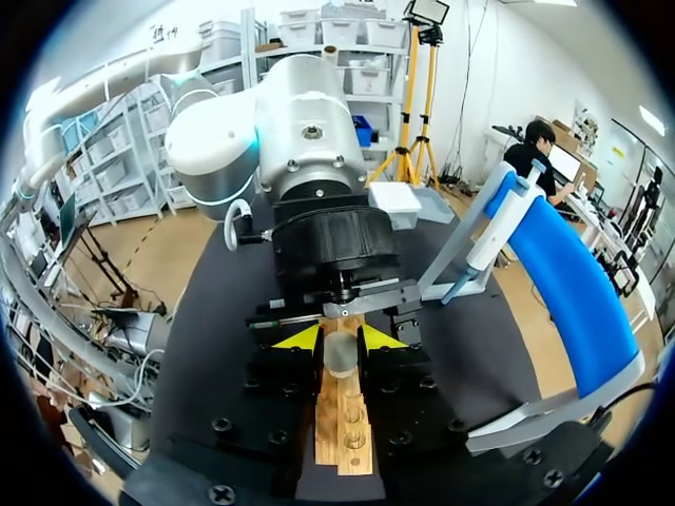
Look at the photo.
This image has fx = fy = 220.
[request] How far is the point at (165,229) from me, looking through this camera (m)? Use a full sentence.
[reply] The range from the camera to the point at (165,229) is 1.776 m.
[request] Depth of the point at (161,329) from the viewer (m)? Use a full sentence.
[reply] The distance between the lens and the point at (161,329) is 0.796 m.
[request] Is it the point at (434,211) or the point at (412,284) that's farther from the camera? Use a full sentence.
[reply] Measured from the camera, the farther of the point at (434,211) and the point at (412,284) is the point at (434,211).
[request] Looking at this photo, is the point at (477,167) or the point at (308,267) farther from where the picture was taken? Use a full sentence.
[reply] Of the point at (477,167) and the point at (308,267), the camera is farther from the point at (477,167).
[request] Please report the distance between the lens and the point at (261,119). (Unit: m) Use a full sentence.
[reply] The z-distance from the camera to the point at (261,119) is 0.179 m.
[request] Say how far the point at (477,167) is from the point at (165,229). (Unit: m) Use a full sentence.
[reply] The real-world distance between the point at (477,167) and the point at (165,229) is approximately 3.704 m.
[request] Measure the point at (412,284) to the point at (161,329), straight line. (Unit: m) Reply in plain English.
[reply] Straight-line distance, the point at (412,284) to the point at (161,329): 1.225 m.
